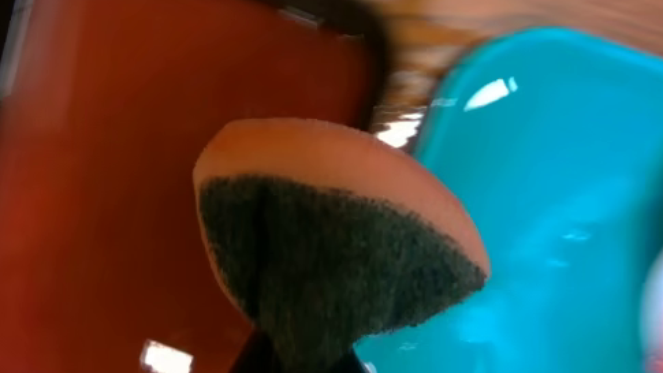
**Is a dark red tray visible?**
Yes

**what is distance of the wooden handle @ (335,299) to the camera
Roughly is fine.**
This image doesn't seem to have a wooden handle in it.

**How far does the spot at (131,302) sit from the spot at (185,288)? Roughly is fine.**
3 cm

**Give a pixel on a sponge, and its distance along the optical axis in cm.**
(335,241), 7 cm

